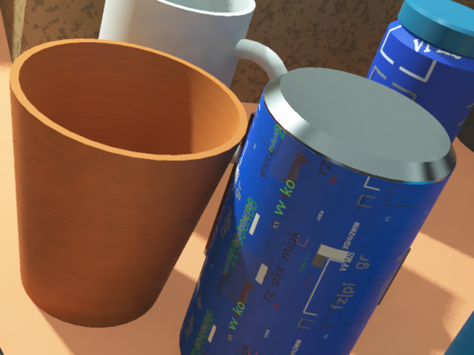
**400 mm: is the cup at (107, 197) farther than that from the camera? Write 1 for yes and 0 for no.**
0

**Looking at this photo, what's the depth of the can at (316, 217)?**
From where the picture was taken, the can at (316, 217) is about 193 mm away.

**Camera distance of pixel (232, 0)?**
The distance between the lens and pixel (232, 0) is 351 mm.

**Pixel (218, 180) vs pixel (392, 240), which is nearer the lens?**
Of pixel (392, 240) and pixel (218, 180), the one nearer the lens is pixel (392, 240).

